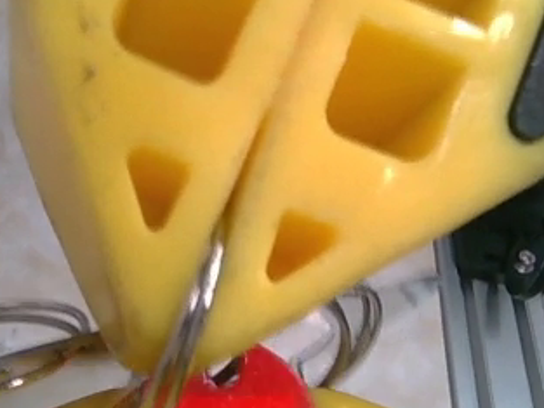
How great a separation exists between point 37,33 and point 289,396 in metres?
0.048

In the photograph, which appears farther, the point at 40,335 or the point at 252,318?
the point at 40,335

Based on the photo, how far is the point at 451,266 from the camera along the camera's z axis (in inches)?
16.01

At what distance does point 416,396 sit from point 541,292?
0.112 metres

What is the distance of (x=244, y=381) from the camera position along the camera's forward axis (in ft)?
0.256

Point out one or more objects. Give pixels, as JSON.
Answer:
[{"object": "keyring", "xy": [192, 334]}]

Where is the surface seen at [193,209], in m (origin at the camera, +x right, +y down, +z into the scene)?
(-0.006, 0.000, 0.055)

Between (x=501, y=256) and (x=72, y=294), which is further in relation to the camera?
(x=501, y=256)

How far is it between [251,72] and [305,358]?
30.0 cm

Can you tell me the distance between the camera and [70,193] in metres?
0.059

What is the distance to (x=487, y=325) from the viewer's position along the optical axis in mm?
383

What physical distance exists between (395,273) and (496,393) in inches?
3.14

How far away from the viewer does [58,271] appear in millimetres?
344

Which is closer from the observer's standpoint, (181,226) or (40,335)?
(181,226)

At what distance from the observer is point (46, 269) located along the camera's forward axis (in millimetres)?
343

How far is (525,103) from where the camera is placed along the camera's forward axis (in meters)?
0.061

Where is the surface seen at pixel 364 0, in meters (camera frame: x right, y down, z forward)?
(0.008, -0.017, 0.058)

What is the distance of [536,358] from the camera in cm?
37.5
